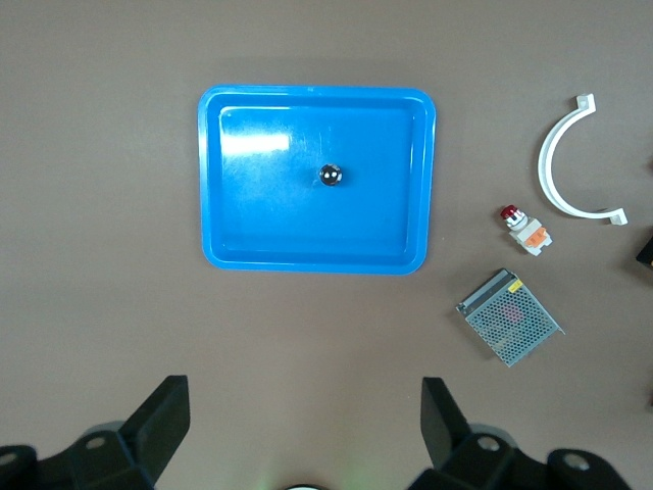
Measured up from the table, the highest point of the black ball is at 52 mm.
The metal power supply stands 40 mm high.
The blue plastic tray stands 32 mm high.
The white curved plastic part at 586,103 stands 26 mm high.
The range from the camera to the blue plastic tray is 596 mm.
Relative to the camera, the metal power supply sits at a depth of 592 mm.
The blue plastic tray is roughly 332 mm across.
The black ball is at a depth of 544 mm.
